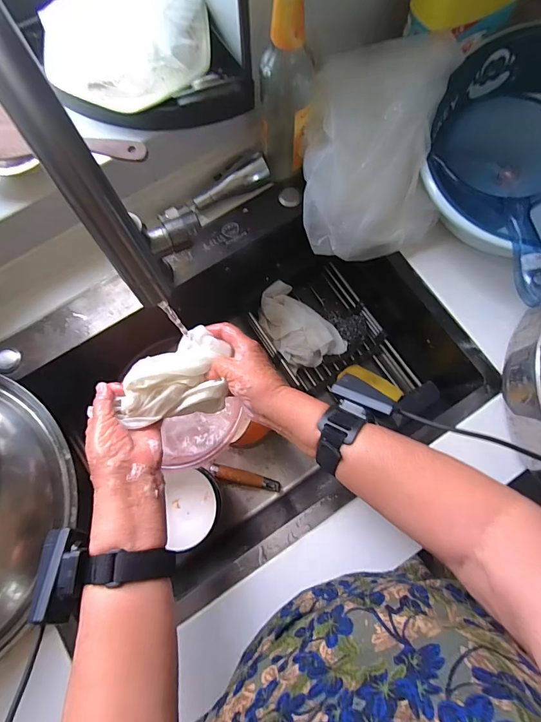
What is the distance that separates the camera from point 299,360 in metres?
0.644

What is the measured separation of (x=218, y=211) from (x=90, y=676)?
54.2 centimetres

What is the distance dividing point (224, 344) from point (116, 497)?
0.190 meters

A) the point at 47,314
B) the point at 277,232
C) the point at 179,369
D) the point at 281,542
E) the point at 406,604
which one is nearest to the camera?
the point at 406,604

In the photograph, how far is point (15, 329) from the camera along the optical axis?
51.6cm

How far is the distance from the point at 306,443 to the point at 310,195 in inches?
12.65

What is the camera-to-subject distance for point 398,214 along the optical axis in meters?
0.491

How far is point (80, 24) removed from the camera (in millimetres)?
435

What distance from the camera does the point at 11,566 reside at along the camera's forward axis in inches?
16.77

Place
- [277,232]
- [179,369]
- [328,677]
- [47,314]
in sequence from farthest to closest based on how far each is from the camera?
[277,232] > [47,314] > [179,369] > [328,677]

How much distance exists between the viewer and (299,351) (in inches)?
24.83

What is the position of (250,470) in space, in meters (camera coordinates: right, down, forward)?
(-0.035, 0.195, 0.660)

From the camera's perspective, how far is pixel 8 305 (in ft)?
1.676

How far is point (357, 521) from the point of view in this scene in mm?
459

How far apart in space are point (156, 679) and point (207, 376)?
0.865ft

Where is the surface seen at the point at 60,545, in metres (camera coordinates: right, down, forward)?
(-0.179, 0.156, 0.314)

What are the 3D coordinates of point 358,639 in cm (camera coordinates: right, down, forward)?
(5.7, 18.0, 23.9)

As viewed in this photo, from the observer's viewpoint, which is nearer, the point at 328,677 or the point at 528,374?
the point at 328,677

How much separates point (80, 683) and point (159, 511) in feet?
0.412

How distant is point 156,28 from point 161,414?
1.526 ft

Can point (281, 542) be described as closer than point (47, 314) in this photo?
Yes

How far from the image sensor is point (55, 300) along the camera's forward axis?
530 millimetres

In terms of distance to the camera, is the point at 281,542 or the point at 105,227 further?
the point at 281,542
